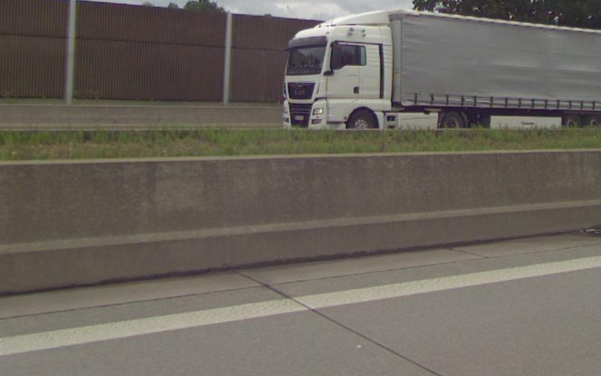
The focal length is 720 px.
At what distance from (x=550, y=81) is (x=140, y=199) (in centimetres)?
2236

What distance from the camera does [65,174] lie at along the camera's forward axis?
589 centimetres

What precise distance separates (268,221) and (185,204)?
839mm

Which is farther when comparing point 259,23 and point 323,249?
point 259,23

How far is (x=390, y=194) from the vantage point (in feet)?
24.7

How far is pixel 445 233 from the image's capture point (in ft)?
25.6

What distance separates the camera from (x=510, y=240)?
7.78 meters

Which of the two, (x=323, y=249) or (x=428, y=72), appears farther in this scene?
(x=428, y=72)

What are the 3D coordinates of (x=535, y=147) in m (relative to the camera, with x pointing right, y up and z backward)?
(2.84, 0.48, -8.63)

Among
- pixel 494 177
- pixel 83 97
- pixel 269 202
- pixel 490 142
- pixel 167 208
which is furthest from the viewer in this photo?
pixel 83 97

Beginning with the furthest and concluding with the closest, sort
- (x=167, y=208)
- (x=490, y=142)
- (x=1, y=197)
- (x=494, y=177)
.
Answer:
(x=490, y=142), (x=494, y=177), (x=167, y=208), (x=1, y=197)

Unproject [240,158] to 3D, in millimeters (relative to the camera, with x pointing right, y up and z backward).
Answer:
(-553, 268, -6617)

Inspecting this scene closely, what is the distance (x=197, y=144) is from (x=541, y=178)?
419 cm

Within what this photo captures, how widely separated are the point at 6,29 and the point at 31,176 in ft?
65.8

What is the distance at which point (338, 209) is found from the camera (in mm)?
7208

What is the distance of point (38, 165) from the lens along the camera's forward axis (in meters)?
5.75

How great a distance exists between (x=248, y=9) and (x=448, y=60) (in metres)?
8.89

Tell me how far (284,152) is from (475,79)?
1796cm

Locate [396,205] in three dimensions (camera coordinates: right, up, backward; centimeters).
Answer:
(101, -17, -758)

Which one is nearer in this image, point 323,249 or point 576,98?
point 323,249

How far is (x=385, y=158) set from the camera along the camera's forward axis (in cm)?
750

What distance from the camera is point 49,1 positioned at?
24021 mm

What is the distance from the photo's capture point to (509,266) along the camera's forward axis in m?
6.48
